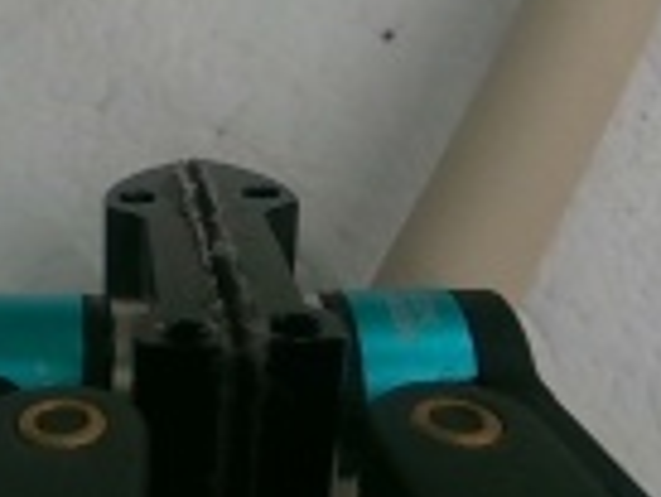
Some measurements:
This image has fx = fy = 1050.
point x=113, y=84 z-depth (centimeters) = 12
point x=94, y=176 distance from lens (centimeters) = 11
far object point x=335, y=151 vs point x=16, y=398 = point x=335, y=151
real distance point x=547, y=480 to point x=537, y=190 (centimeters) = 6
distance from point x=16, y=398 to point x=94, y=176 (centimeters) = 5
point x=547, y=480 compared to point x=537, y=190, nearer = point x=547, y=480
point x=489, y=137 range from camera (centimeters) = 12
